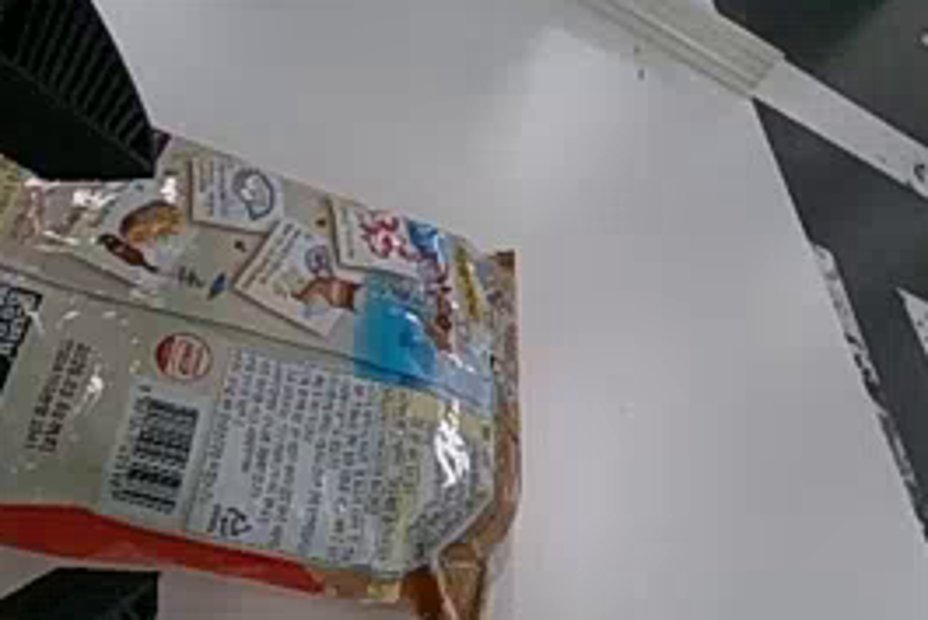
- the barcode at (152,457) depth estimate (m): 0.195
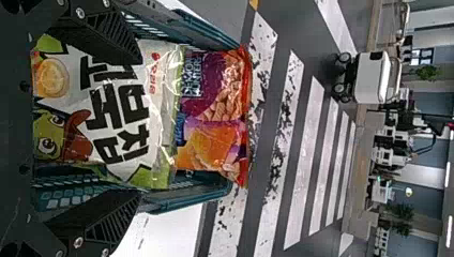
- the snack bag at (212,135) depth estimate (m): 0.276
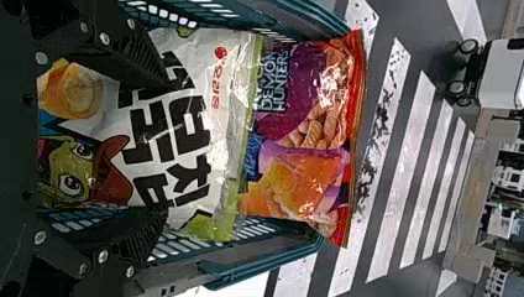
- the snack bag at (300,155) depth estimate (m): 0.212
